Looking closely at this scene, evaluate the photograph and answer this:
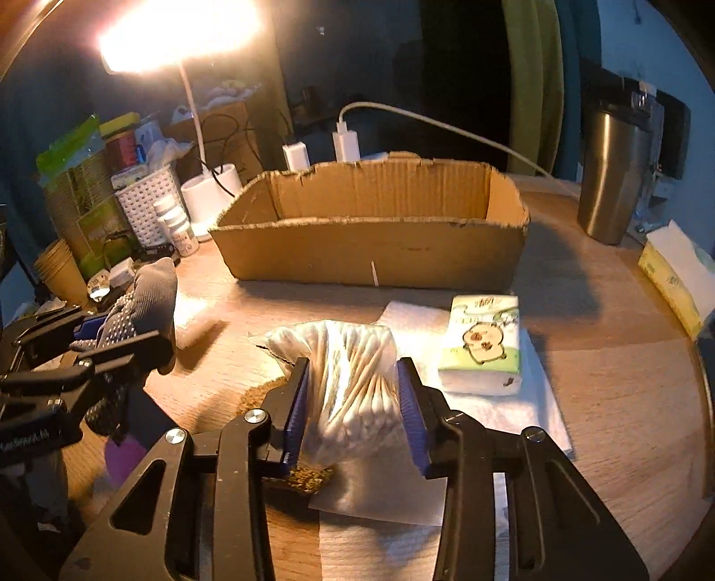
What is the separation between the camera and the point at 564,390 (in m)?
0.132

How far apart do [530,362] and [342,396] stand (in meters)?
0.123

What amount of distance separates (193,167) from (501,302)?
484mm

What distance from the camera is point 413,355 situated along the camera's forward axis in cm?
17.4

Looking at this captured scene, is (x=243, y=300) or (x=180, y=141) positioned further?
(x=180, y=141)

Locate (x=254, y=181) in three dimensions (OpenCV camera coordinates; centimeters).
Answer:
(-11.2, -12.5, 28.0)

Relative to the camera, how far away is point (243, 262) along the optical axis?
23.4 centimetres

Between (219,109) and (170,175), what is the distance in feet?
0.408

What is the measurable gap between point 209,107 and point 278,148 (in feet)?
0.548

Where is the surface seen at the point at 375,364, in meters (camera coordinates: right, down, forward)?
(0.010, 0.032, 0.120)

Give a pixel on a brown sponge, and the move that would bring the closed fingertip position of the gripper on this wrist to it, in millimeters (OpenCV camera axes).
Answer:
[308, 478], offset (-22, 48, -26)

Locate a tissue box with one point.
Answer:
[674,277]

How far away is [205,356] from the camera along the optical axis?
0.198 meters

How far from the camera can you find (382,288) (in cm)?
22.4

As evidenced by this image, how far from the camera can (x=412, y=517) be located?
0.321 ft

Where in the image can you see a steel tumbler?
[612, 178]

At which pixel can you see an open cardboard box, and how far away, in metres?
(371, 255), 0.191 metres

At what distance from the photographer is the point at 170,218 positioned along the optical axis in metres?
0.280

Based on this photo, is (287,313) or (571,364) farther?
(287,313)

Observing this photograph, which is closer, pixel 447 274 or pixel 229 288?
pixel 447 274

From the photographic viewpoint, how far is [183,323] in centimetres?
18.9

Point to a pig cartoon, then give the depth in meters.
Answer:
[482,344], 0.137 meters
